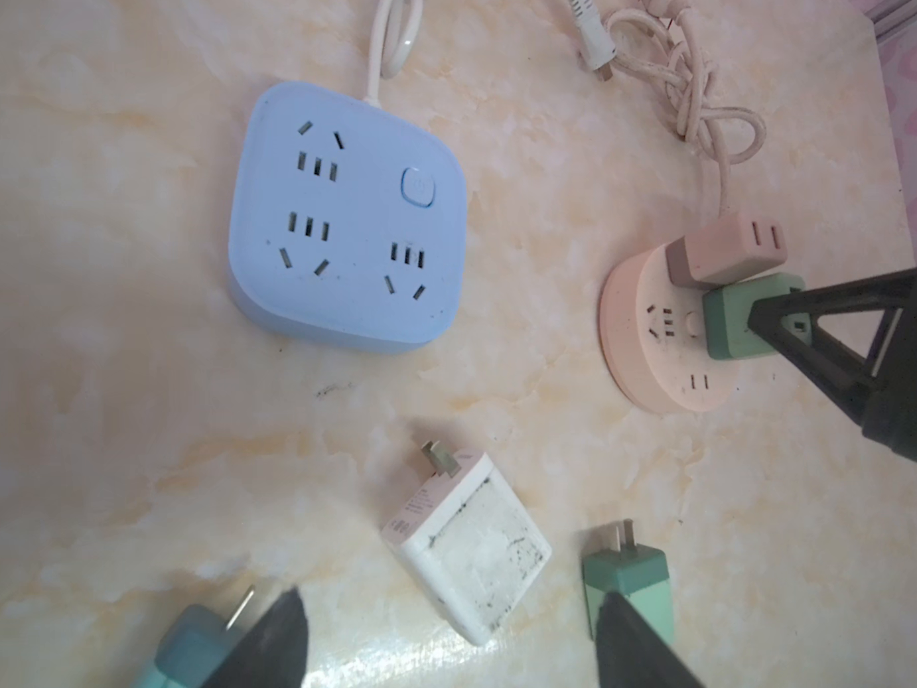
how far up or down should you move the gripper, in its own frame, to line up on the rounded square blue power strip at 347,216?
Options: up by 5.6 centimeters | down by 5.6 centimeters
up by 5.6 centimeters
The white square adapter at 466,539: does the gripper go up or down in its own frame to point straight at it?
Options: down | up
down
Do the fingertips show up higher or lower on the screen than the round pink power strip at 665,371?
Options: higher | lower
lower
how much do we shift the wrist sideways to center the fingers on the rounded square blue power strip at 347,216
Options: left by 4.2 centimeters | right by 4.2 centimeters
left by 4.2 centimeters
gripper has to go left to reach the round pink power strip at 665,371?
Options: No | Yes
No
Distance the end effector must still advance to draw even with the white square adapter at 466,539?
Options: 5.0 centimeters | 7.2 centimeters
7.2 centimeters
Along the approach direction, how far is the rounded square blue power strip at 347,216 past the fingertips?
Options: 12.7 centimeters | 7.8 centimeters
12.7 centimeters
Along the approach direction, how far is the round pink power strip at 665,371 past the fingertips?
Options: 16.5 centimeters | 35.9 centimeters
16.5 centimeters
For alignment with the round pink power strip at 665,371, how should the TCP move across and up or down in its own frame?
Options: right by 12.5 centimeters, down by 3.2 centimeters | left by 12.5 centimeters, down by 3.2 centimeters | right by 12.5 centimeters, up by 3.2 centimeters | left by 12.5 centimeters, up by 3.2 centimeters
right by 12.5 centimeters, down by 3.2 centimeters
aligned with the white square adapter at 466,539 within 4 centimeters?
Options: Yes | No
No
